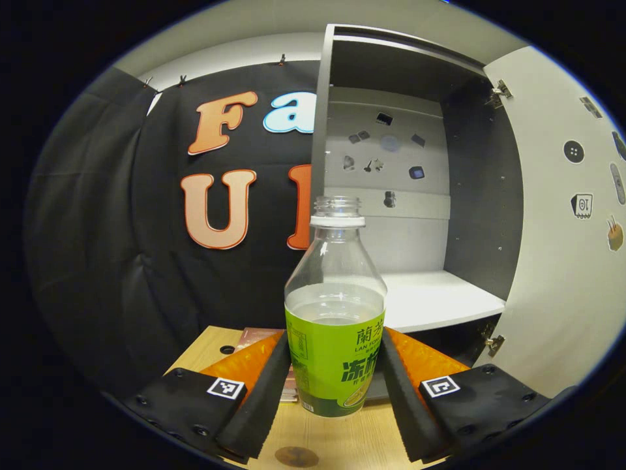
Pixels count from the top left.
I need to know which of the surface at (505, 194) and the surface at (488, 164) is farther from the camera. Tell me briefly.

The surface at (488, 164) is deeper.

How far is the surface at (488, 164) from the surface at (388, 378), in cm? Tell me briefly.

Close to 50.0 centimeters.

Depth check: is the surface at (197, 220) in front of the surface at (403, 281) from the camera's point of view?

no

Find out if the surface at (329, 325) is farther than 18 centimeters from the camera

no

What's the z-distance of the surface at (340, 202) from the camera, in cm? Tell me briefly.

It's about 11.2 centimeters away.

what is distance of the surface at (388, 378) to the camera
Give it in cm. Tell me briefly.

It's roughly 8.2 centimeters from the lens.

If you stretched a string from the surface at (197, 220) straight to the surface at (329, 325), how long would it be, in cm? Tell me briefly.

About 77.0 centimeters apart.

